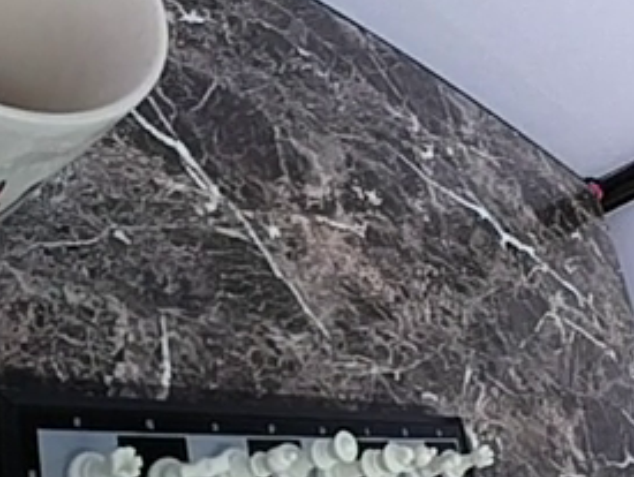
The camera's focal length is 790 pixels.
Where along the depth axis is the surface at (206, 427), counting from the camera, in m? 0.305 meters.
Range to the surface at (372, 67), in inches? Around 23.4 inches.
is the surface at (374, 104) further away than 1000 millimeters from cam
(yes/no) No
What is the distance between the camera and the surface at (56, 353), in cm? Roughly 28.9 centimeters from the viewpoint.
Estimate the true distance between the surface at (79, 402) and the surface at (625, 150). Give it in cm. About 78.4 centimeters, straight-line.
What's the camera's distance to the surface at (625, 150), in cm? 88.8 centimeters.
